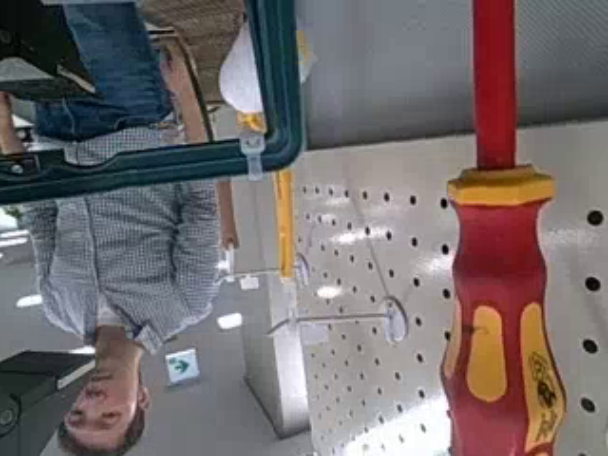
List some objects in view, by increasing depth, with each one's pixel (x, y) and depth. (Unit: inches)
red yellow screwdriver: [500, 377], 4.3 in
white pegboard hook: [392, 316], 12.5 in
green exit sign: [181, 365], 129.8 in

